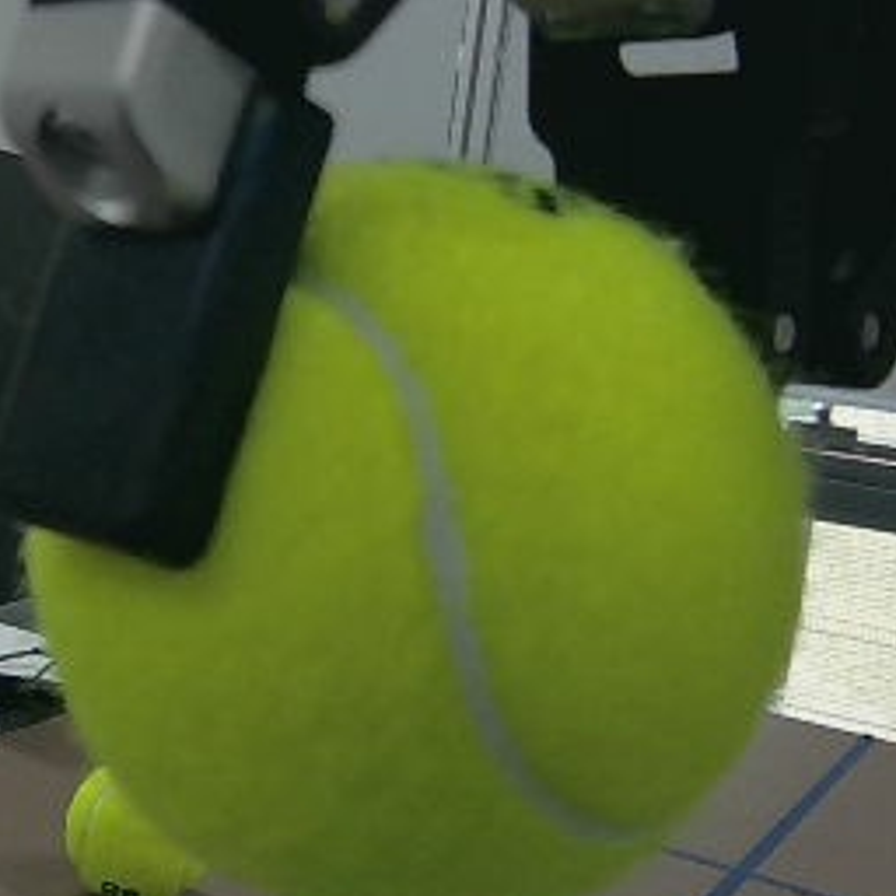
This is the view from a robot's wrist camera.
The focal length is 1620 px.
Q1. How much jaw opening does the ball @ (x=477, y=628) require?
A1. About 0.065 metres.

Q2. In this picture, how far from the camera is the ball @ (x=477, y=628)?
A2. About 0.122 metres.

